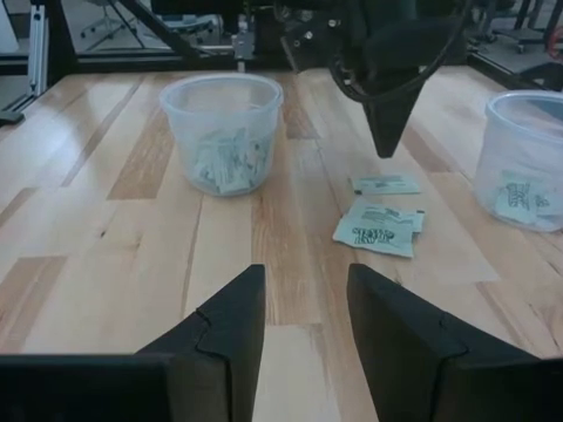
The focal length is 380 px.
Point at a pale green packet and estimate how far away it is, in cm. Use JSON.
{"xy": [395, 183], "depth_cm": 37.2}
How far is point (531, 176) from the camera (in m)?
0.285
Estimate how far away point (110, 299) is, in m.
0.256
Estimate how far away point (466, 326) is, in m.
0.069
